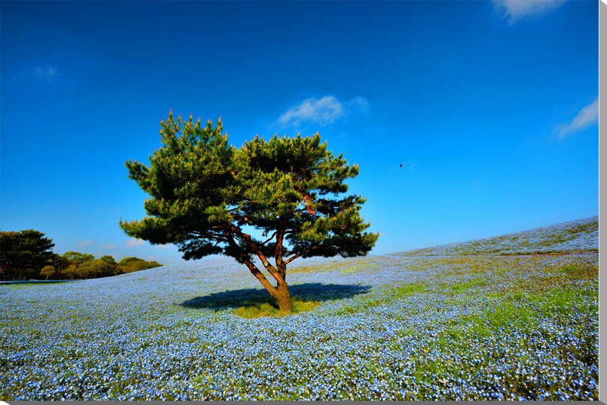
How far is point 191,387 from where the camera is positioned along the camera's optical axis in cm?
558

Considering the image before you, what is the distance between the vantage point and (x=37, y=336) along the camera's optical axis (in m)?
9.71

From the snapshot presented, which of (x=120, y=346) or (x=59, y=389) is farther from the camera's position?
(x=120, y=346)

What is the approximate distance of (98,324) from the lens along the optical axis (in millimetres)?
11438

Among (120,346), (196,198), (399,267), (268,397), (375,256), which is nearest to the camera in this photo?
(268,397)

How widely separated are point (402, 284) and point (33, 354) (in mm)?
19384

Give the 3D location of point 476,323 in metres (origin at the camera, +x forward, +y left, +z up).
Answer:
(8.41, -5.76, -4.04)

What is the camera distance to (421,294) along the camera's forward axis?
1477cm

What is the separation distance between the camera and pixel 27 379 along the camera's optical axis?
6152 millimetres

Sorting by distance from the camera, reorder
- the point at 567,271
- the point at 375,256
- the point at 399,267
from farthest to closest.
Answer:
1. the point at 375,256
2. the point at 399,267
3. the point at 567,271

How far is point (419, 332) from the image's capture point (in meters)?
8.13

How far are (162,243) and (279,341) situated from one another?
7.30 m

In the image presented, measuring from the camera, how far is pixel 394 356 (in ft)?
21.5

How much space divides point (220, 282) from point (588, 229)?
155 feet

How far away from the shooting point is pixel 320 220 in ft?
38.6

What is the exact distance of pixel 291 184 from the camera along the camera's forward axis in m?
11.2

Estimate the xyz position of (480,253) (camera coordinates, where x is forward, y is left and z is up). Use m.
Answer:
(32.47, -22.74, -6.50)

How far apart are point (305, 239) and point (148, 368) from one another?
6.99 metres

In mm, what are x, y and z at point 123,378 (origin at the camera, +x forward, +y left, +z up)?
(6047, 4299, -4210)

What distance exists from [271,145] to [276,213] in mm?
3990

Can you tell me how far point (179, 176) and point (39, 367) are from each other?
681 centimetres

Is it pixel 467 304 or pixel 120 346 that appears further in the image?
pixel 467 304

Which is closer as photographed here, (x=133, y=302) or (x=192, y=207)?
(x=192, y=207)
